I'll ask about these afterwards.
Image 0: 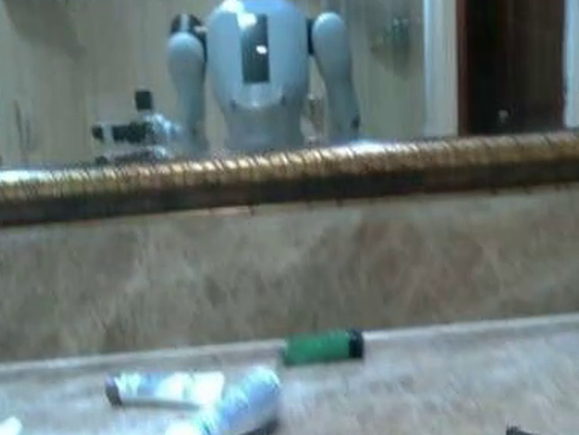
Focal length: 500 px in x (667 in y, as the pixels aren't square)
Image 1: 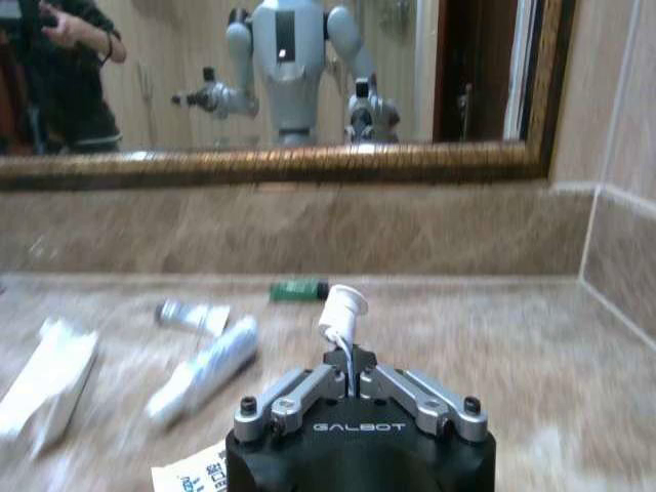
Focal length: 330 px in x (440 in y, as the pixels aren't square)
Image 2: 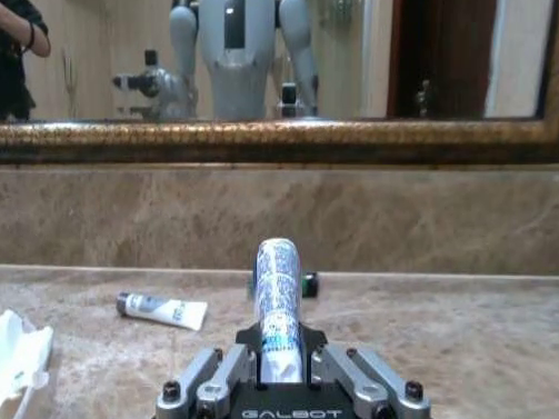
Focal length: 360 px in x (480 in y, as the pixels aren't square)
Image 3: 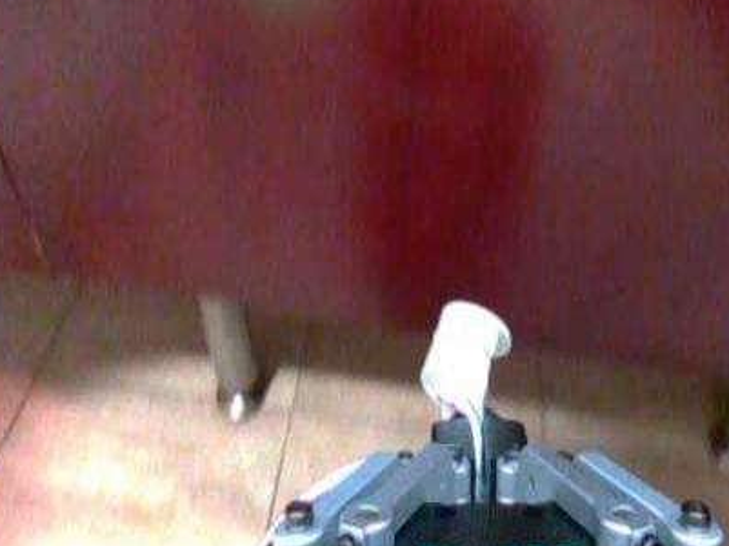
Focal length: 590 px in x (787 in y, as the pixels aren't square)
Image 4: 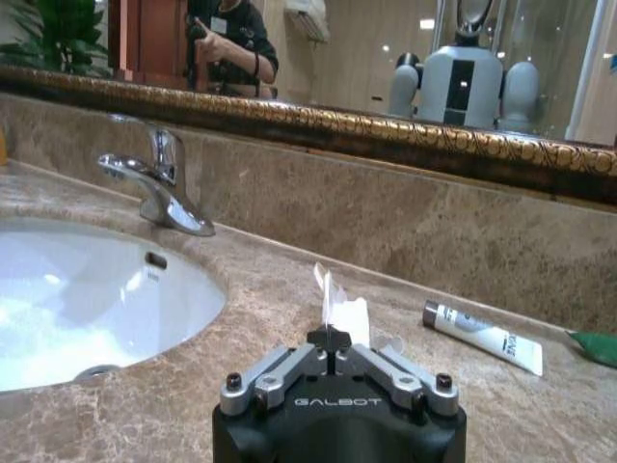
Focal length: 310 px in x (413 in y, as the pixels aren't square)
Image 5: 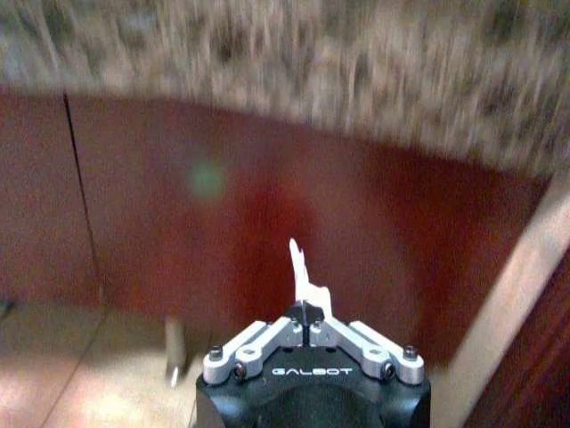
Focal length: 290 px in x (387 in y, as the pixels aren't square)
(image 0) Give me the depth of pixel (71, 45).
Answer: Along the camera's viewing axis, pixel (71, 45) is 122.2 inches out.
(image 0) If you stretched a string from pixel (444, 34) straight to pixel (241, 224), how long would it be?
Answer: In the real scene, pixel (444, 34) and pixel (241, 224) are separated by 69.5 inches, point to point.
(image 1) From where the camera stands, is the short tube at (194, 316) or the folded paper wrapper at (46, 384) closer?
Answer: Between the short tube at (194, 316) and the folded paper wrapper at (46, 384), the one more in the foreground is the folded paper wrapper.
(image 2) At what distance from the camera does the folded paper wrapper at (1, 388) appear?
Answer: The camera's distance to the folded paper wrapper at (1, 388) comes out to 12.0 inches.
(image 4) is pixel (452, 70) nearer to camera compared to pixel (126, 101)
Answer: nope
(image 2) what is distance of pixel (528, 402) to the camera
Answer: The camera's distance to pixel (528, 402) comes out to 13.6 inches.
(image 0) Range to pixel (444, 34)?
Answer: The estimated depth of pixel (444, 34) from the camera is 83.5 inches.
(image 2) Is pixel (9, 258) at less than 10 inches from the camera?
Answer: nope
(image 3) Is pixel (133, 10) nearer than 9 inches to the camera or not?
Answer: nope
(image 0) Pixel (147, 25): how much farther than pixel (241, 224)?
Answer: The camera's distance to pixel (147, 25) is greater than its distance to pixel (241, 224) by 101.8 inches.
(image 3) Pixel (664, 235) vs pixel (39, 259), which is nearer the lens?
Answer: Between pixel (664, 235) and pixel (39, 259), the lens is nearest to pixel (664, 235).
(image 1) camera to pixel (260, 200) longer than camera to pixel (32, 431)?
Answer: yep
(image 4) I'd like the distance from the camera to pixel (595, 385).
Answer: Looking through the camera, pixel (595, 385) is about 11.9 inches away.
